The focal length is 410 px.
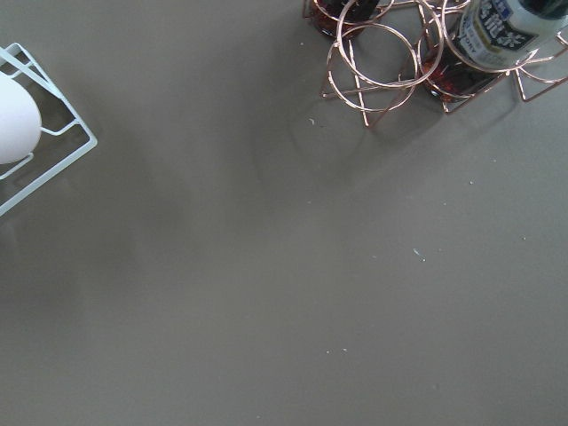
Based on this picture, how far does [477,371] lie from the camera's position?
42.8 cm

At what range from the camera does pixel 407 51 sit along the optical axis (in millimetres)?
454

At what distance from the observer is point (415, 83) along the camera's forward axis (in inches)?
14.61

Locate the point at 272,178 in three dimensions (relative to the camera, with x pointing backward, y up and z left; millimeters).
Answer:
(-437, 39, 12)

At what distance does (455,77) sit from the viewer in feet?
1.272

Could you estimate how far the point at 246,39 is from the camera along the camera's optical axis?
448mm

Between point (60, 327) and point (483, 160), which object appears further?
point (483, 160)

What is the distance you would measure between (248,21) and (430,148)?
9.50 inches

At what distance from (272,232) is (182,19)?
0.251 m

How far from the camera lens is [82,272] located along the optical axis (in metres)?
0.421

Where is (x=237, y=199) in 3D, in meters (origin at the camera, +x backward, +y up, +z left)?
(-0.433, 0.017, 0.049)

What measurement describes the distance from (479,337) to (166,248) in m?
0.339

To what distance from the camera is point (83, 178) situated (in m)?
0.429

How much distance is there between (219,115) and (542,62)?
14.38 inches

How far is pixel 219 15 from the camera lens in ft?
1.474

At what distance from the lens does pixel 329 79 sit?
1.442ft

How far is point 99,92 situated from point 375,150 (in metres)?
0.300

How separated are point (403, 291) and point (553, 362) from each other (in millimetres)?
176

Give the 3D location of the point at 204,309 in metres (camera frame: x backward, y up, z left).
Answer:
(-0.422, -0.096, 0.082)
